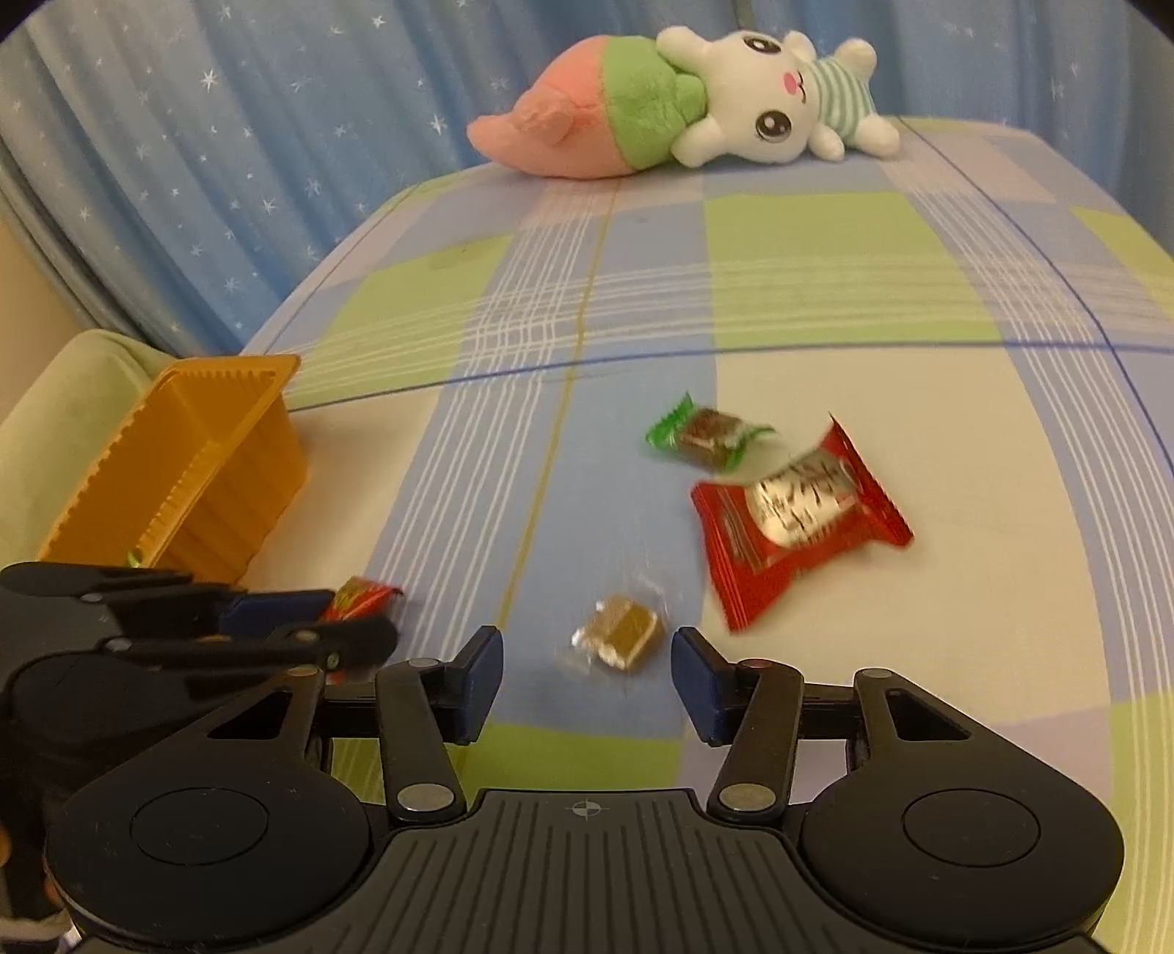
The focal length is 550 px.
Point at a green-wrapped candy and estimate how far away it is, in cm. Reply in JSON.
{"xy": [709, 432], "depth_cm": 20.2}
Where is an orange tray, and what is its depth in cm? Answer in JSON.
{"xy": [184, 471], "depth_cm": 34.1}
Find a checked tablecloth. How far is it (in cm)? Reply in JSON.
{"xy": [806, 279], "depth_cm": 26.0}
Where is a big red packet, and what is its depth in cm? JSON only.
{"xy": [795, 517], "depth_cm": 15.5}
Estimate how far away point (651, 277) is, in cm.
29.7
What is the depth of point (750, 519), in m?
0.16
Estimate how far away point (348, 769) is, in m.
0.17
